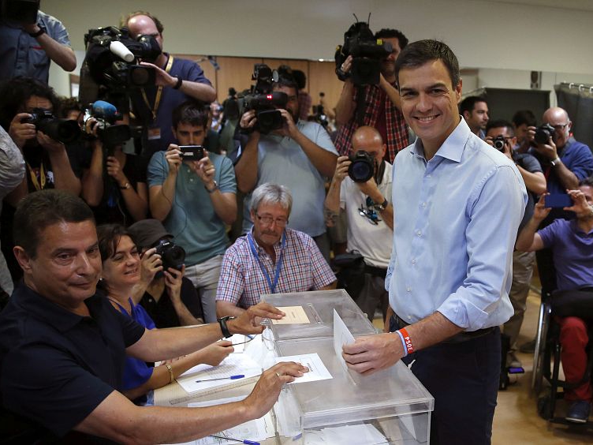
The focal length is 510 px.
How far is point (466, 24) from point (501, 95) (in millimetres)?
849

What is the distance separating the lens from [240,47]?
4.80 m

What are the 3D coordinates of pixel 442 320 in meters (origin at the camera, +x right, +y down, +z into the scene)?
(0.38, 0.26, 1.33)

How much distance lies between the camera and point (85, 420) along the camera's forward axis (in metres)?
1.19

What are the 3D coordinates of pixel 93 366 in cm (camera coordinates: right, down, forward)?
(-54, 38, 135)

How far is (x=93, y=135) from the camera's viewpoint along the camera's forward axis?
8.71 feet

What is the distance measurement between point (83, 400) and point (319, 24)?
454cm

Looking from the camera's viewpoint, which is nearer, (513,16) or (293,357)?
(293,357)

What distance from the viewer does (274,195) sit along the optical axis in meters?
2.64

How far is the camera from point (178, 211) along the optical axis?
9.64 feet

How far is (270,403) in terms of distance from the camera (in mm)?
1304

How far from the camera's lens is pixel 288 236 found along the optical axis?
275cm

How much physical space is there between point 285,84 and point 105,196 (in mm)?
1260

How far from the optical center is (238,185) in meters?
3.13

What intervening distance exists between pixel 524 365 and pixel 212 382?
262cm

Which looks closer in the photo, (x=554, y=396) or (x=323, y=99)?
(x=554, y=396)

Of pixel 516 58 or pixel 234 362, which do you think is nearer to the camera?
pixel 234 362

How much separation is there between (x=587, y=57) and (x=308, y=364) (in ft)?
19.4

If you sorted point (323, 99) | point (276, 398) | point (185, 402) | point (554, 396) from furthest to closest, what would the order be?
point (323, 99), point (554, 396), point (185, 402), point (276, 398)

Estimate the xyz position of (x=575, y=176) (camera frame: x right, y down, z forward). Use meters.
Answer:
(1.98, -0.33, 3.62)

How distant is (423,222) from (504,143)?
2.07 metres

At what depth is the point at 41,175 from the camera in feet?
8.45

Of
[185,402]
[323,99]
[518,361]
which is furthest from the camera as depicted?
[323,99]
